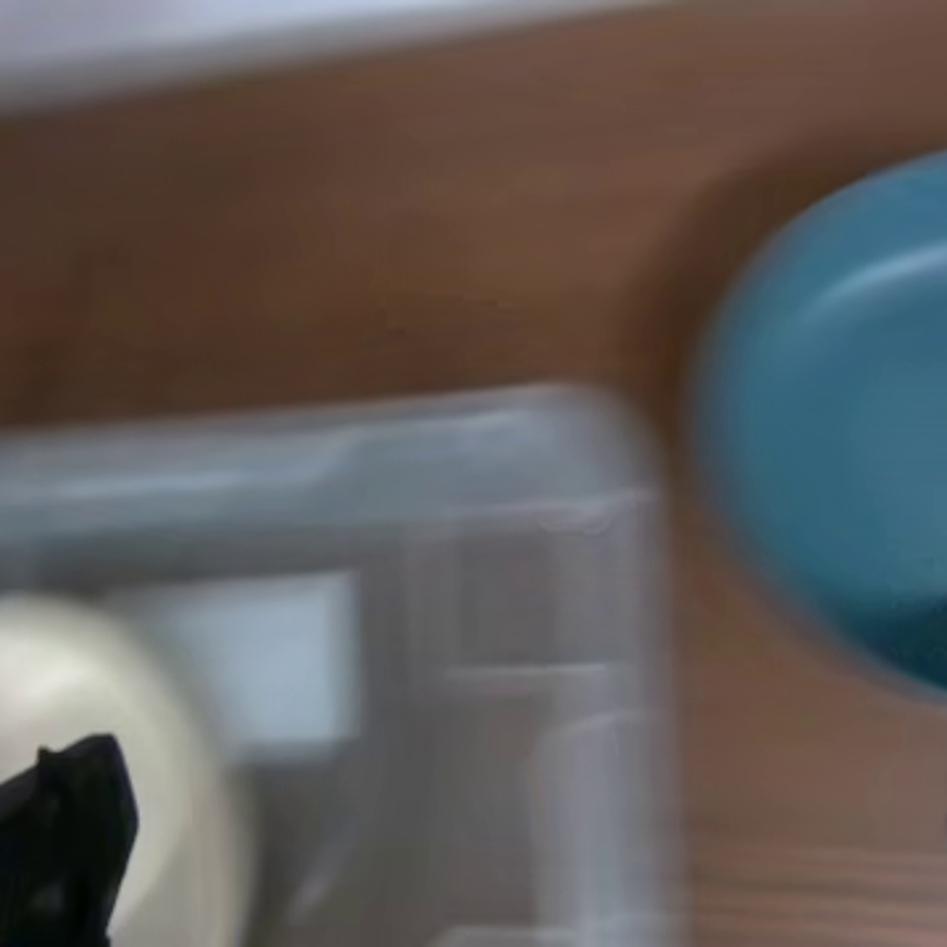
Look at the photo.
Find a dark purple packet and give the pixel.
Not in frame
